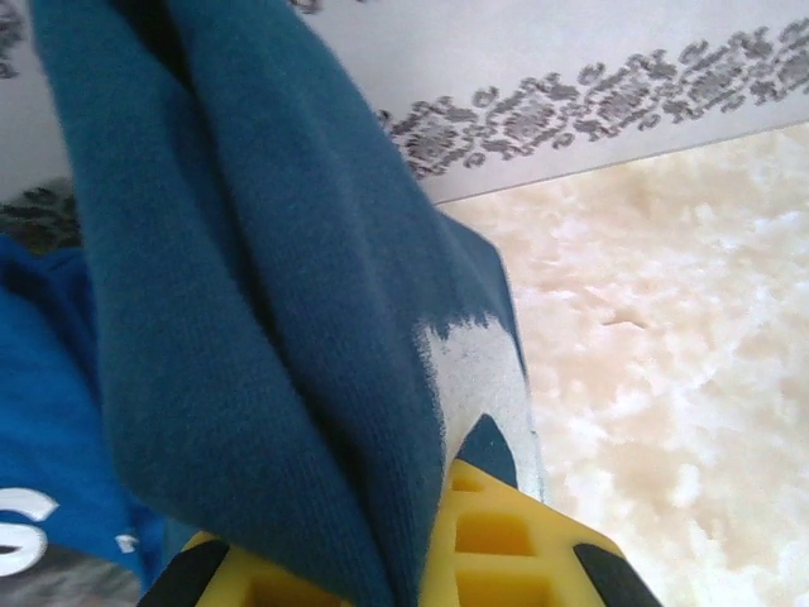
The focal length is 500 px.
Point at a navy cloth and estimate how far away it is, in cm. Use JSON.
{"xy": [63, 496], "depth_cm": 18.3}
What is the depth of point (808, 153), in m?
0.361
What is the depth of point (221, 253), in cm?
6.4
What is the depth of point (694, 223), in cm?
34.6
